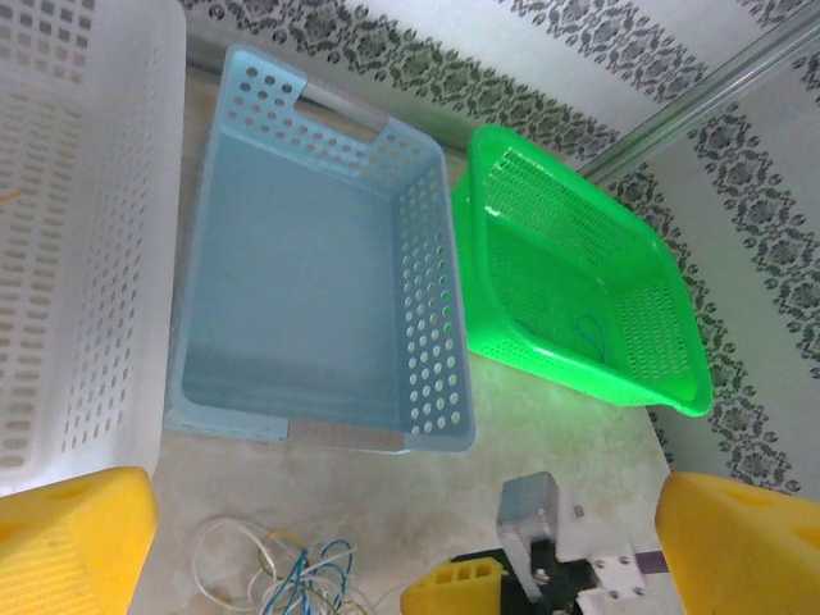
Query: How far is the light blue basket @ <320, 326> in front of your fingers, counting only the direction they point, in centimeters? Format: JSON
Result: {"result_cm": 30.1}
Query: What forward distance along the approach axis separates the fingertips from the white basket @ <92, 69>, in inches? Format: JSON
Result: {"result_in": 12.7}
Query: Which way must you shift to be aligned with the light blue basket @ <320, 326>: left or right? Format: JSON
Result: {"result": "left"}
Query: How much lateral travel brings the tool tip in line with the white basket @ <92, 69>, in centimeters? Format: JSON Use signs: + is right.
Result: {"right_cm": -22.3}
